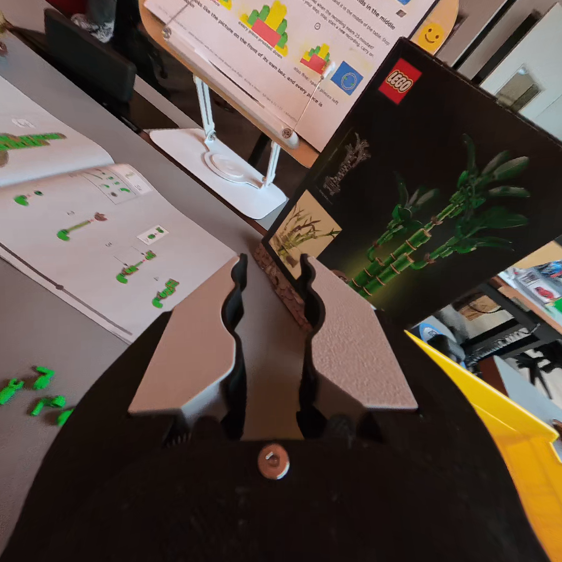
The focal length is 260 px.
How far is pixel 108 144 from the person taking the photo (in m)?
0.345

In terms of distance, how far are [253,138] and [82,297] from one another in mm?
3031

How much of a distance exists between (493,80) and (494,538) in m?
4.418

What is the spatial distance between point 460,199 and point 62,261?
12.95 inches

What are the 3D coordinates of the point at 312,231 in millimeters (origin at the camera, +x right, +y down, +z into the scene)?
(36, -56, 293)

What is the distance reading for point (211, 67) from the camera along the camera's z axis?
1.019 ft

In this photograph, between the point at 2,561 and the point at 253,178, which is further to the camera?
the point at 253,178

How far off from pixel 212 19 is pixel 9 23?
1.190 feet

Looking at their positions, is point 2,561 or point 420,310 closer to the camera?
point 2,561

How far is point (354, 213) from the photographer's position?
0.259 meters

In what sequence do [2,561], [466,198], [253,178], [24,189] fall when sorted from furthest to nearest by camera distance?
[253,178] > [24,189] > [466,198] > [2,561]

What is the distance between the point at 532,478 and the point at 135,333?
408 mm

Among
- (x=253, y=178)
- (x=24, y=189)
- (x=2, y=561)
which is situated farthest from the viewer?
(x=253, y=178)

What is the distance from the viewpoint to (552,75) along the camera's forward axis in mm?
2946

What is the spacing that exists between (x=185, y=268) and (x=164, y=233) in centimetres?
5.2

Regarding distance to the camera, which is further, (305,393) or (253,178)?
(253,178)

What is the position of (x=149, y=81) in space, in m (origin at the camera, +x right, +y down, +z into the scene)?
(-1.073, -1.635, 2.106)

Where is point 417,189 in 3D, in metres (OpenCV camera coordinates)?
(0.115, -0.078, 0.222)

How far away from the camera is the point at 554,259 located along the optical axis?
1381 mm

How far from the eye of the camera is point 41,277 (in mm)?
202

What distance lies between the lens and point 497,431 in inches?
11.43

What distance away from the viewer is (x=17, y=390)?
0.155 meters

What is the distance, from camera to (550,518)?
0.244 meters
